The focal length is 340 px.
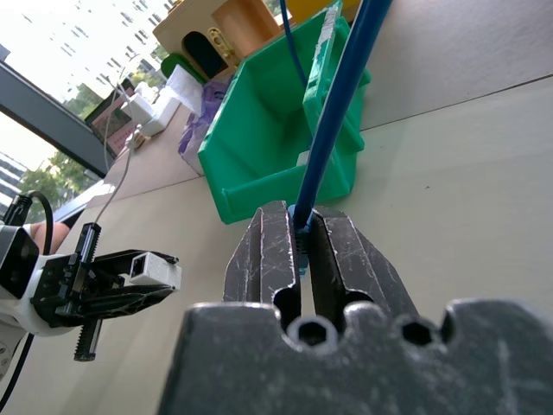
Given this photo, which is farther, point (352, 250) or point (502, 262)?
point (502, 262)

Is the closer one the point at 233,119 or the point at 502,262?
the point at 502,262

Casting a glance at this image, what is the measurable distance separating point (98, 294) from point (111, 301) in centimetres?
2.3

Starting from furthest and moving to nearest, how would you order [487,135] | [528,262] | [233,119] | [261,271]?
1. [233,119]
2. [487,135]
3. [528,262]
4. [261,271]

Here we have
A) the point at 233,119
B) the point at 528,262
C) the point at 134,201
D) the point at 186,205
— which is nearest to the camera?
the point at 528,262

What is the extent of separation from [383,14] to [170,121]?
0.713 meters

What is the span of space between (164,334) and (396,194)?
0.754ft

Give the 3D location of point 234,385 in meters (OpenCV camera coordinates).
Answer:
(-0.005, 0.021, 0.040)

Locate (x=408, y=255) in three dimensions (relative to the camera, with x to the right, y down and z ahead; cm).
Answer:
(8.2, 2.9, 20.4)

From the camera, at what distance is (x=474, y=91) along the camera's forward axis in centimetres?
24.2

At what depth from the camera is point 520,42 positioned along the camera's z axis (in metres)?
0.240

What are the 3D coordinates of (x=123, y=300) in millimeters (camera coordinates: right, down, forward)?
(-112, 70, 253)

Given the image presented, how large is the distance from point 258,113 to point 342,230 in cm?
30.0

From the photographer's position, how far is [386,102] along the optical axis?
0.977 feet

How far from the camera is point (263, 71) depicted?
35.9 centimetres

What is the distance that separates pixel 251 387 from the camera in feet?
0.131

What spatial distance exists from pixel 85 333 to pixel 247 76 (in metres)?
0.284

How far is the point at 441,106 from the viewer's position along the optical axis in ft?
0.834

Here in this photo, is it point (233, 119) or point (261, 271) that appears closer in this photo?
point (261, 271)

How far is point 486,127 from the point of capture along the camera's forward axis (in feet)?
0.721

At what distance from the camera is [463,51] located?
27.2cm

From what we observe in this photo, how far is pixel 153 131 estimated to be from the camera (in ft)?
2.370

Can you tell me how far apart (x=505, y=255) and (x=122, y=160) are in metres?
0.775
